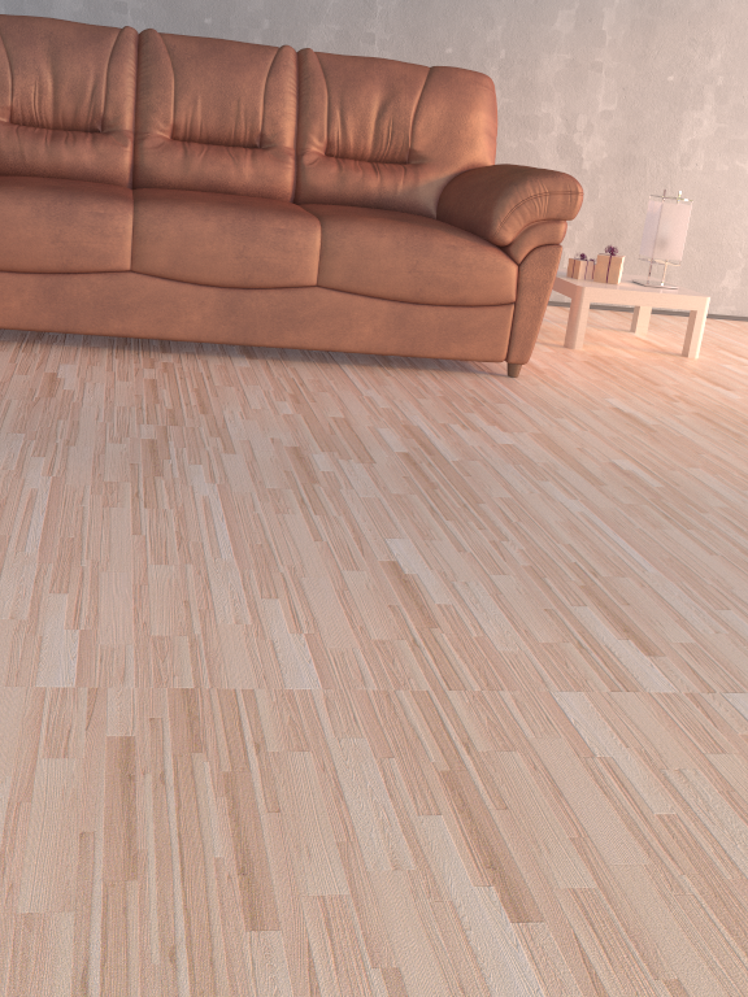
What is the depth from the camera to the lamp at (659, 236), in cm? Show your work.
Edge pixels: (672, 197), (656, 288)
Physical span parallel to the image plane ≈ 36.3 cm
Span in the image = sqrt((672 - 656)^2 + (288 - 197)^2) = 92 px
Focal length ≈ 1150 px
Distance = focal length * physical span / span in the image = 1150 * 36.3 / 92 = 453.8 cm
